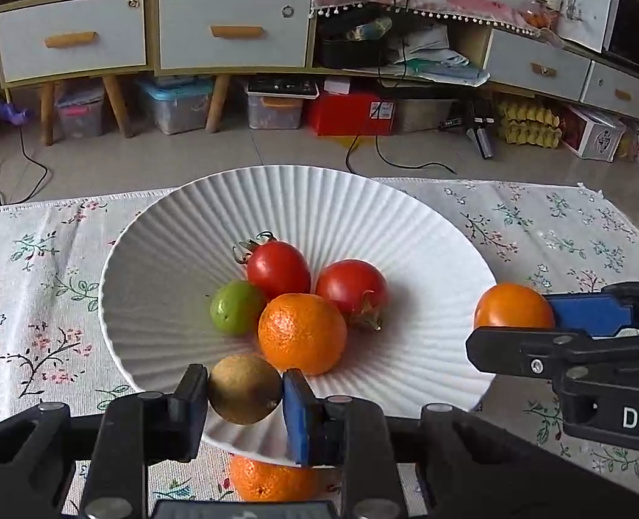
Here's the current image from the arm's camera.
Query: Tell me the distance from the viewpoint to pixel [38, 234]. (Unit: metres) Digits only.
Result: 0.28
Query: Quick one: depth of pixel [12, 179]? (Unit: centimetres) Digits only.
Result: 88
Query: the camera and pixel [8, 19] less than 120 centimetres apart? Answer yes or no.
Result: yes
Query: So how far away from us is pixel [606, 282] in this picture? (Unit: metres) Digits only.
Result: 0.34
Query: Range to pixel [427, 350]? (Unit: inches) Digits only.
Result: 9
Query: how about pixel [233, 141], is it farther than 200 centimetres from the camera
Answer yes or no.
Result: no
